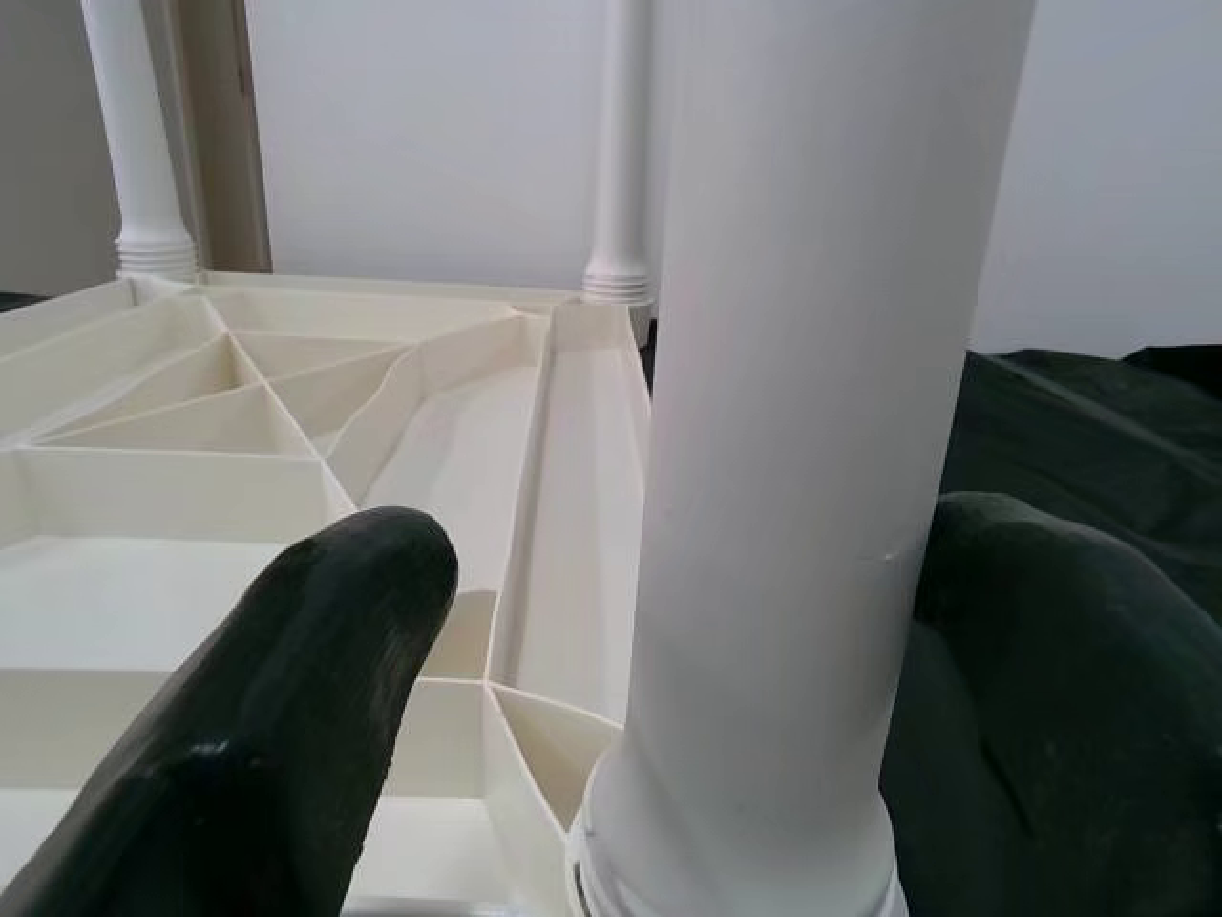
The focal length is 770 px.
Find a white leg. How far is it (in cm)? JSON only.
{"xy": [842, 128], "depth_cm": 6.7}
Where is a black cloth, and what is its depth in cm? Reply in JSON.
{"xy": [1079, 686], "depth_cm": 6.7}
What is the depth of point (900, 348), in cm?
7.4
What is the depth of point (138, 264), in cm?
57.6
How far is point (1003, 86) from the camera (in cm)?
7.0
